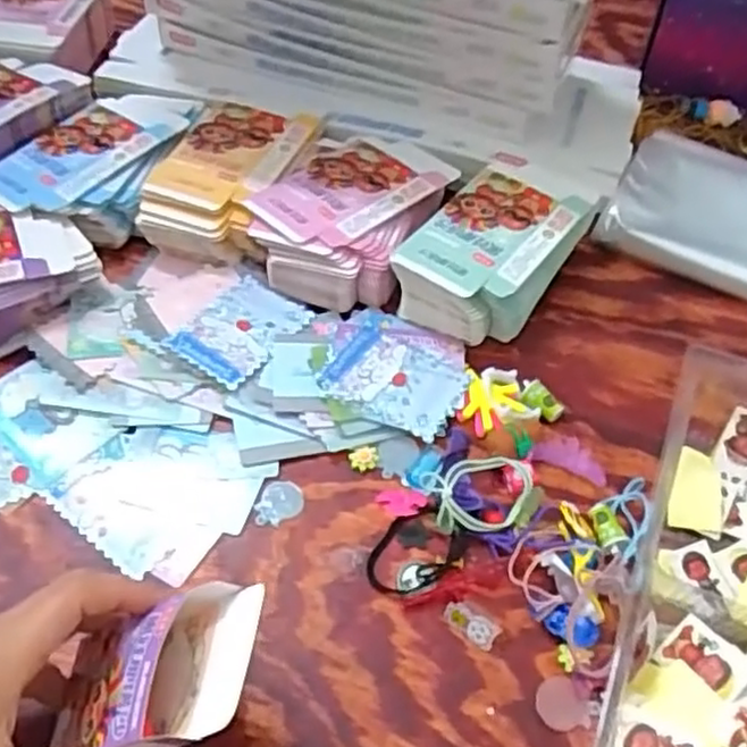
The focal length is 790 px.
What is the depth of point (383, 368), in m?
0.526
